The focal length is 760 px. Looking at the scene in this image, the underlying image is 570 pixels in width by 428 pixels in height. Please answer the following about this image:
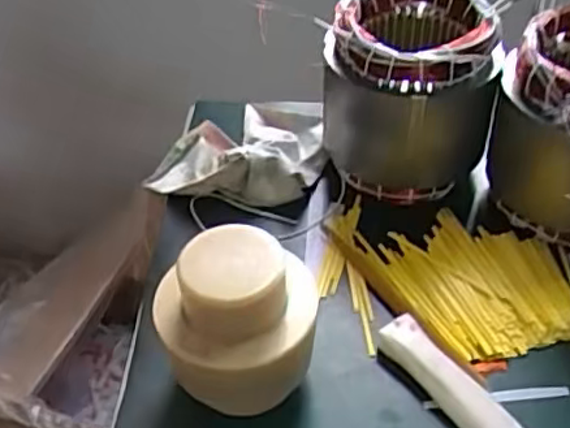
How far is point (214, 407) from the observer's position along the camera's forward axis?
1.818 feet

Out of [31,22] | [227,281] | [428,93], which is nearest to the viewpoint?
[227,281]

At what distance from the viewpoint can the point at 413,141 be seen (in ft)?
2.215

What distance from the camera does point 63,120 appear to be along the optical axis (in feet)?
4.382

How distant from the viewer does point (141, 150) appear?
1358 mm

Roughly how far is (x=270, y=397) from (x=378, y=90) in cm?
28.2

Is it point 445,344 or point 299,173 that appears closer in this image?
point 445,344

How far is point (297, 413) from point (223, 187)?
0.244m

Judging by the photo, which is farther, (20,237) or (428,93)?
(20,237)

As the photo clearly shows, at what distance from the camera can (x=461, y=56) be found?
0.621 metres

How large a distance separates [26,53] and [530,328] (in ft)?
2.954

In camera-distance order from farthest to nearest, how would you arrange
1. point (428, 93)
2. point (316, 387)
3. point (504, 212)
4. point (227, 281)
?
point (504, 212), point (428, 93), point (316, 387), point (227, 281)

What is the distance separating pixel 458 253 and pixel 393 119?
130mm

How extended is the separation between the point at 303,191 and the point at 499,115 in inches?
7.75

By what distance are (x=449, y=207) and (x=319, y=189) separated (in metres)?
0.131

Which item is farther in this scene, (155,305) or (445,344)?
(445,344)

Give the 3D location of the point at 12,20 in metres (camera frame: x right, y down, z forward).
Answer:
(-0.401, -0.286, 1.123)

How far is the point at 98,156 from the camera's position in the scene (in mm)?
1407

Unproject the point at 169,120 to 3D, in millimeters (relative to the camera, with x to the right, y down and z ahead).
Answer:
(-190, -155, 1257)

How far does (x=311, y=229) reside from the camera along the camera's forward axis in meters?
0.700

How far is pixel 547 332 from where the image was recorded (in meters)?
0.596

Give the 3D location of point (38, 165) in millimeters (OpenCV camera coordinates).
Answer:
(-473, -92, 1460)

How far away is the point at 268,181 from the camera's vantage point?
72.5 centimetres
